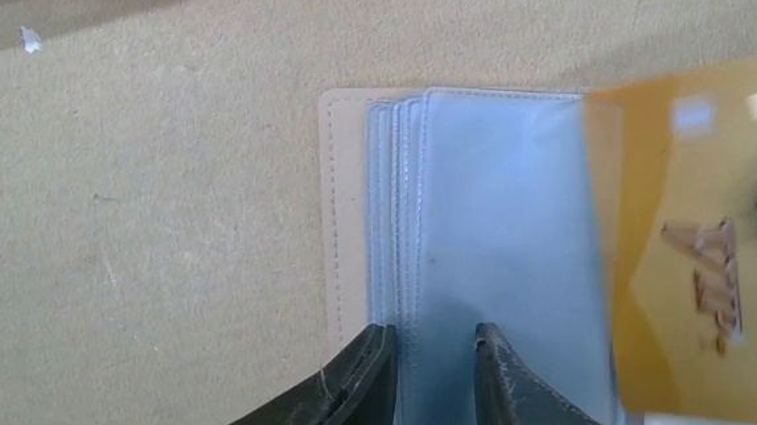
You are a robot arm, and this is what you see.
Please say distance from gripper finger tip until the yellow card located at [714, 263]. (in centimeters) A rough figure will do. 7
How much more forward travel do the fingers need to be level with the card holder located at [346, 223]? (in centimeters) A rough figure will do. 3
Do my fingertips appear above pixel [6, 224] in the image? no
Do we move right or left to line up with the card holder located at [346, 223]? left
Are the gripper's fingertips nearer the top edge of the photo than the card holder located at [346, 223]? no
